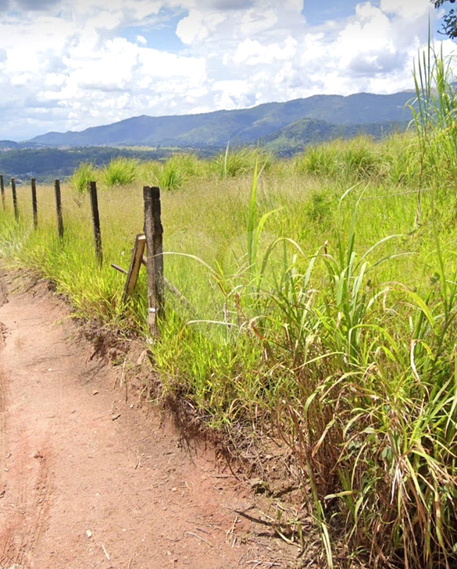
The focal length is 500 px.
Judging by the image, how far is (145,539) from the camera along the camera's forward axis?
277 centimetres

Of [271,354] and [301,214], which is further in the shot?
[301,214]

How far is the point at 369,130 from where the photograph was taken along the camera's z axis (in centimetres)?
1080

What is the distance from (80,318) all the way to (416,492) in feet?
12.7

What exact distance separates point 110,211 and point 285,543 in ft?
20.6

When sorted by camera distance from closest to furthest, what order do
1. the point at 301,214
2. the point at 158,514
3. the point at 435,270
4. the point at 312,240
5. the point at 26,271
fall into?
the point at 435,270, the point at 158,514, the point at 312,240, the point at 301,214, the point at 26,271

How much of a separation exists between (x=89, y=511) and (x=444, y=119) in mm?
3801

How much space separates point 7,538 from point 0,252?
643cm

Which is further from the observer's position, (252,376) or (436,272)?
(252,376)

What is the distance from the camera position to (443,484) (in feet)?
7.05

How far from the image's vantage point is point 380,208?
5.46 m

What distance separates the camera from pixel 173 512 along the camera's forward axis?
9.71 feet

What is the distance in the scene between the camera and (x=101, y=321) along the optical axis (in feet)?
15.8

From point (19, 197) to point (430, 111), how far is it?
11.7 meters

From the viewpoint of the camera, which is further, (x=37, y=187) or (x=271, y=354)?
(x=37, y=187)

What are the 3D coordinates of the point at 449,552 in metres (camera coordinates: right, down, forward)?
(0.98, 1.19, 2.20)

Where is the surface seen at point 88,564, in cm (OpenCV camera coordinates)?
(-74, 149, 262)

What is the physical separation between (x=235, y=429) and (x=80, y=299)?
8.80 feet

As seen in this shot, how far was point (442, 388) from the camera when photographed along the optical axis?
212 cm

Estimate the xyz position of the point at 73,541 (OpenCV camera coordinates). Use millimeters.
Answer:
(-873, 1450, 2784)

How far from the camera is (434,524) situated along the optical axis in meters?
2.19

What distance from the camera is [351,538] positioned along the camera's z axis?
2.40 metres

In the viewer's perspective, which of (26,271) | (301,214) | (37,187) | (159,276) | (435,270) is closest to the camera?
(435,270)
